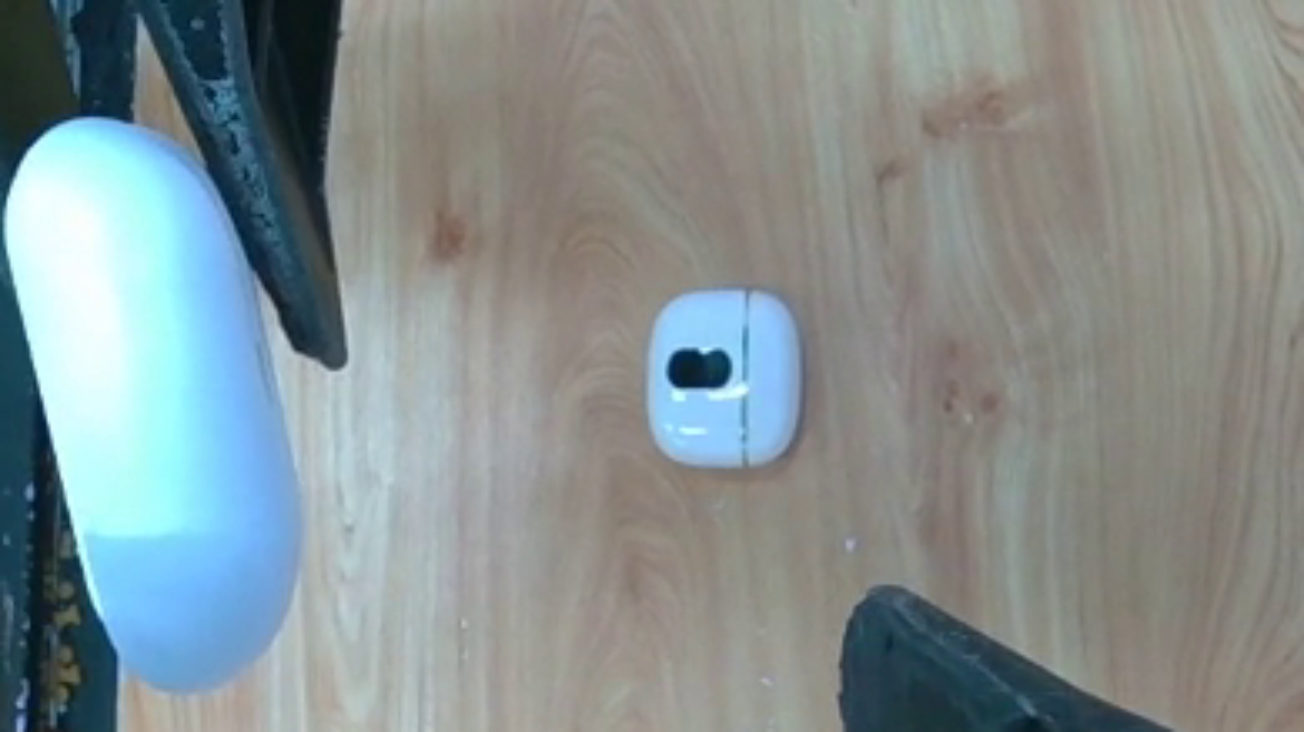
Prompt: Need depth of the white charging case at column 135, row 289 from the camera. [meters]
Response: About 0.15 m.

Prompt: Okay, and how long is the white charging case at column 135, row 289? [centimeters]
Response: About 6 cm.

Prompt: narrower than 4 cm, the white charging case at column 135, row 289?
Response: Yes.

